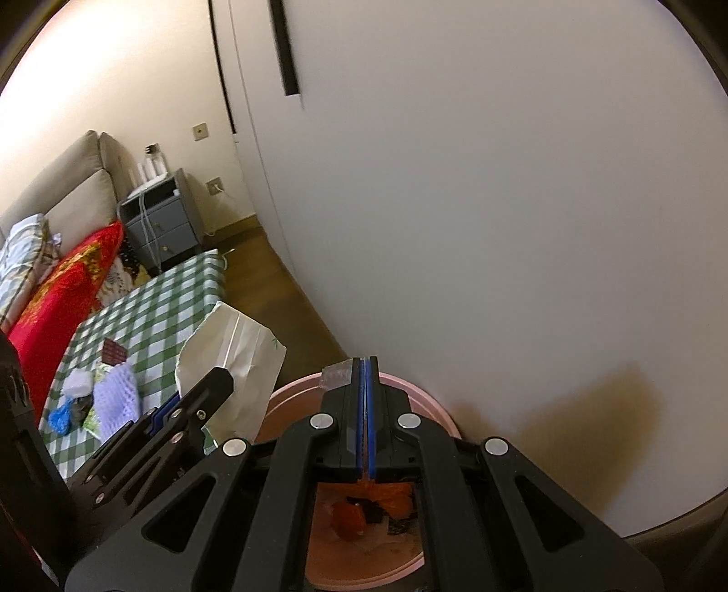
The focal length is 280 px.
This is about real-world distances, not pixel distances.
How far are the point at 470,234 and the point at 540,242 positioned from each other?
0.150ft

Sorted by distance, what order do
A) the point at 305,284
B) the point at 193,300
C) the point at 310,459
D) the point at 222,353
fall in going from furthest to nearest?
the point at 305,284, the point at 193,300, the point at 222,353, the point at 310,459

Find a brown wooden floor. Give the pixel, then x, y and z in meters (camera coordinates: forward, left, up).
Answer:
(282, 296), at (0.975, 0.291, 0.011)

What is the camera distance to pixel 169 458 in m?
0.07

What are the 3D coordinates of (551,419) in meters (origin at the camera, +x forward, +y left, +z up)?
(0.133, -0.117, -0.074)

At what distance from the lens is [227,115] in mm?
1158

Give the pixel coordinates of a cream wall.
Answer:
(113, 91)

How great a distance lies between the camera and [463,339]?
0.19m

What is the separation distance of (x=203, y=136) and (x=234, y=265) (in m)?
0.78

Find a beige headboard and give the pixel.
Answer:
(58, 200)

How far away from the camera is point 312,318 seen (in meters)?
0.86

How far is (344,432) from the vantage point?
0.08 meters

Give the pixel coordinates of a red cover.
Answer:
(63,291)

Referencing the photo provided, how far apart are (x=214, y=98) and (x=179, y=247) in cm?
85.7

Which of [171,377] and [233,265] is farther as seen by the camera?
[233,265]

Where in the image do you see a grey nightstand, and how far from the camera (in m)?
[161, 222], 0.992 m

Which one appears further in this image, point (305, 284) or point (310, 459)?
point (305, 284)

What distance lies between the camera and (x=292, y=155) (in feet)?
1.22

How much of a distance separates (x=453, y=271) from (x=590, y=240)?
0.10 m

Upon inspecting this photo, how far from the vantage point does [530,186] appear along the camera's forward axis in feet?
0.32

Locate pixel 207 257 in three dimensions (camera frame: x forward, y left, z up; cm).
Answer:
(56.8, 35.8, 9.7)

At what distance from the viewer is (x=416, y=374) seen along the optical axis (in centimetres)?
30.4
